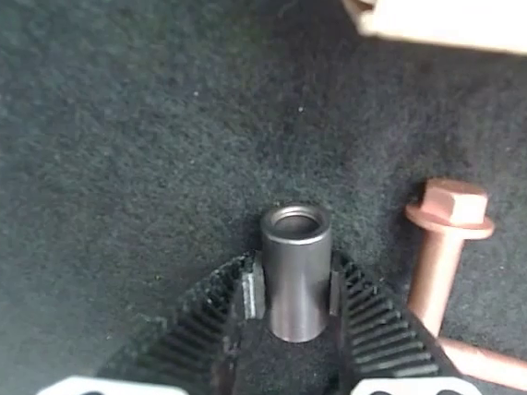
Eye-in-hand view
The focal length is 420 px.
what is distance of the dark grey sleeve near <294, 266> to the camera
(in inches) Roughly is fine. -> Roughly 4 in from the viewpoint.
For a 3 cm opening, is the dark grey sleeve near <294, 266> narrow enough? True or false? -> true
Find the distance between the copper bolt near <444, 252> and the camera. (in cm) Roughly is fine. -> Somewhere near 11 cm.
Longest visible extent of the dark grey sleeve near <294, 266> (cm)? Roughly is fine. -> Looks like 4 cm.
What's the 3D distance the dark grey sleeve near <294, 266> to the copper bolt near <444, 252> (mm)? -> Approximately 39 mm.
